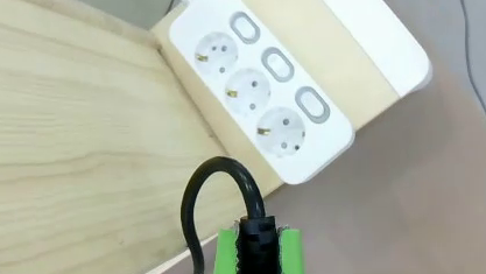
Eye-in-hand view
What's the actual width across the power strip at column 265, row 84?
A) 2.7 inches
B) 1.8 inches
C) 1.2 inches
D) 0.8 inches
A
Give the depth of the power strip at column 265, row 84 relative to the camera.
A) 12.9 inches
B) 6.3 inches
A
